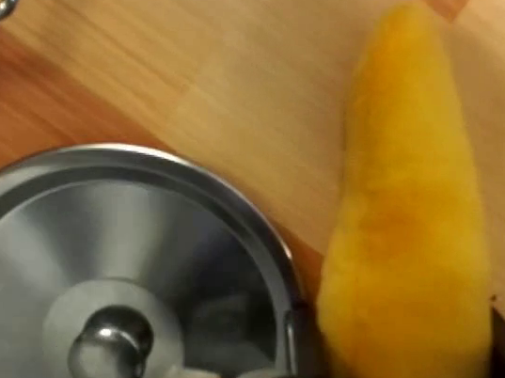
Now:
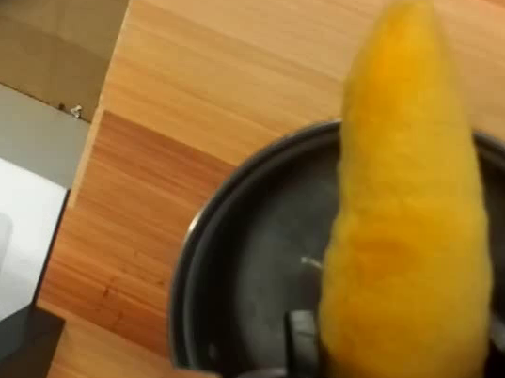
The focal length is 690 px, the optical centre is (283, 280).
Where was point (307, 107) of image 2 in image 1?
out of view
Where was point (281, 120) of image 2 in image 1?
out of view
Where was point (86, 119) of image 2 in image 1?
out of view
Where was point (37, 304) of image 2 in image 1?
out of view
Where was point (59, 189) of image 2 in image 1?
out of view
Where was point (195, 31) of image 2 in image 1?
out of view
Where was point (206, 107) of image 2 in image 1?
out of view
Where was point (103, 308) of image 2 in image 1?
out of view
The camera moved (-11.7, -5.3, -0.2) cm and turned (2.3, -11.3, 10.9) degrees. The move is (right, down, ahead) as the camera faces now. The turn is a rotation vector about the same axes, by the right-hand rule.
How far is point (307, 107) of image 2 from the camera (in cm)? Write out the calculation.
In image 1: out of view, so can't triangulate
Estimated depth ≈ 17.9 cm
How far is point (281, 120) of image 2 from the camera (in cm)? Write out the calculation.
In image 1: out of view, so can't triangulate
Estimated depth ≈ 18.1 cm
